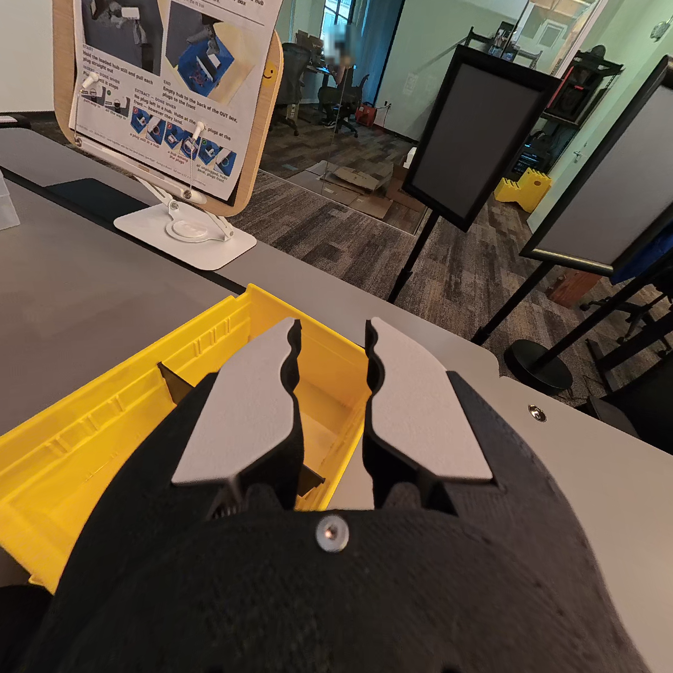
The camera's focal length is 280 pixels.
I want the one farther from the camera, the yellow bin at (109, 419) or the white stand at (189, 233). white stand
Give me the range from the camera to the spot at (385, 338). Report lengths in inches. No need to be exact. 4
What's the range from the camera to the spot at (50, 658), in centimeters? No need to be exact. 4
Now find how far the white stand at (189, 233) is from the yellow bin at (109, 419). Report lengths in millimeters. 413
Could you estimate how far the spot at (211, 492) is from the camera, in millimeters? 61
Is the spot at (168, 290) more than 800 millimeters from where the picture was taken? no
